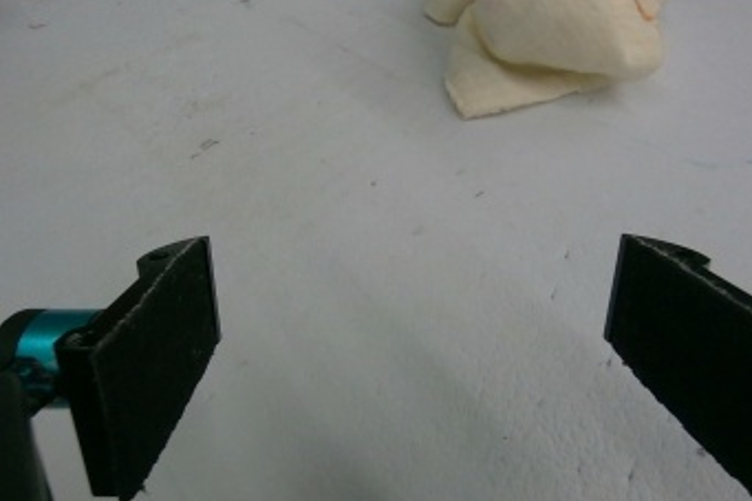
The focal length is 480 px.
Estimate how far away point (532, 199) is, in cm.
19.4
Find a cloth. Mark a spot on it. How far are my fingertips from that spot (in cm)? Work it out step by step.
Where the fingertips would meet: pixel (398, 270), depth ≈ 11.2 cm
Cloth: pixel (556, 34), depth ≈ 20.6 cm
Forward = object depth - fingertip depth = 20.6 - 11.2 = 9.4 cm
Right of the fingertips ≈ 7.6 cm
Down from the fingertips ≈ -9.7 cm
Distance = √(forward² + right² + down²) = √(9.4² + 7.6² + (-9.7)²) = 15.5 cm
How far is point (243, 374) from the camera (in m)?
0.15
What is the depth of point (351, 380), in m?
0.15
